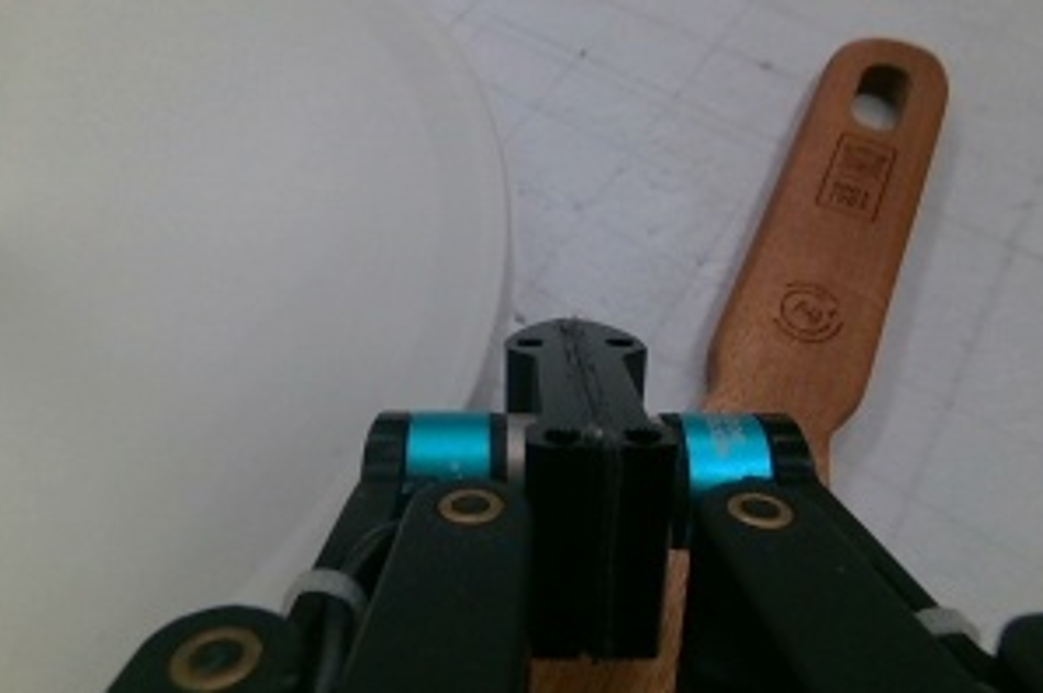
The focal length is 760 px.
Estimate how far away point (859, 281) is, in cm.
12.8
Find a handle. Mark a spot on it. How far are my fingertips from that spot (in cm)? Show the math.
Where the fingertips would meet: pixel (558, 400), depth ≈ 11.4 cm
Handle: pixel (796, 341), depth ≈ 12.3 cm
Ahead = object depth − fingertip depth = 12.3 − 11.4 = 0.9 cm
Right of the fingertips ≈ 4.0 cm
Down from the fingertips ≈ -0.9 cm
Total distance = √(ahead² + right² + down²) = √(0.9² + 4.0² + (-0.9)²) = 4.2 cm
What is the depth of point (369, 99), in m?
0.15
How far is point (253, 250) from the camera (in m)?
0.13
